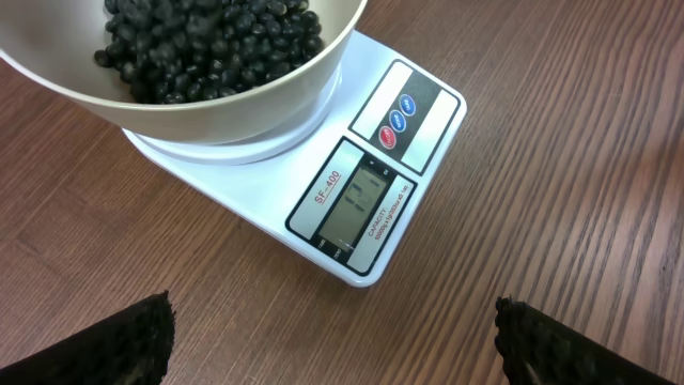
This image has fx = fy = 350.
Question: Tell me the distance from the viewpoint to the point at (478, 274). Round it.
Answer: 22 centimeters

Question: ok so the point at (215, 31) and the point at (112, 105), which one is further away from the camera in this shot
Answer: The point at (215, 31)

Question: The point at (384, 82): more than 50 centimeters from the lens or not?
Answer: Nope

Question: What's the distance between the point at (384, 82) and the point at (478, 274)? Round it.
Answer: 14 centimeters

